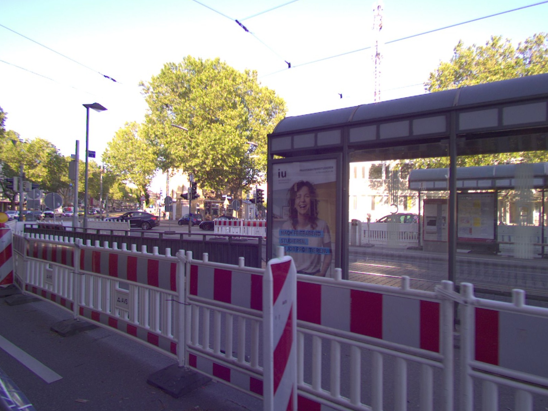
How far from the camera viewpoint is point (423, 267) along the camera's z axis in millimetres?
10132

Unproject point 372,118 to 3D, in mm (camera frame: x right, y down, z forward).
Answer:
(1330, -1147, 4700)

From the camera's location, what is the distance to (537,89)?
3634mm

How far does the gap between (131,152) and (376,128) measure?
223 ft

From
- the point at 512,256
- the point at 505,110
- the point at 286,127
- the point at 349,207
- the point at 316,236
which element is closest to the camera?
the point at 505,110

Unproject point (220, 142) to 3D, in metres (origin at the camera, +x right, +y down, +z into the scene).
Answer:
(-6.14, -7.01, 39.84)

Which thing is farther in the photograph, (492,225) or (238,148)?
(238,148)

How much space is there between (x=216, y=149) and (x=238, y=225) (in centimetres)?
2369

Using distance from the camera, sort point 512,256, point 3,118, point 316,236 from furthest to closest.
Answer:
point 3,118, point 512,256, point 316,236

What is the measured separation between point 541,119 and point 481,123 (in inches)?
21.3

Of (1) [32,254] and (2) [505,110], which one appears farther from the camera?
(1) [32,254]

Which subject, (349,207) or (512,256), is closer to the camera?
(349,207)

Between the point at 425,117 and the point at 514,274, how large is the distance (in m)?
7.09

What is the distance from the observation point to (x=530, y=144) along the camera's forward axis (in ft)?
16.3

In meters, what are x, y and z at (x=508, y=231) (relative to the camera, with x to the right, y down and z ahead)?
(8.35, 0.90, 12.40)

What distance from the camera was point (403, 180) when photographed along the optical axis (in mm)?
4422

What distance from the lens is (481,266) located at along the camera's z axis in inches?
409

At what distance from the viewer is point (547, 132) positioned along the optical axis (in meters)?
4.88

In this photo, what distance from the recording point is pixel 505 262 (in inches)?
410

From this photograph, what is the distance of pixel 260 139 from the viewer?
5126 centimetres

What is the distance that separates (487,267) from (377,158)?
21.3ft

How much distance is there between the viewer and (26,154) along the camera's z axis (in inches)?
2768

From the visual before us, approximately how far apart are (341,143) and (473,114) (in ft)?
5.46
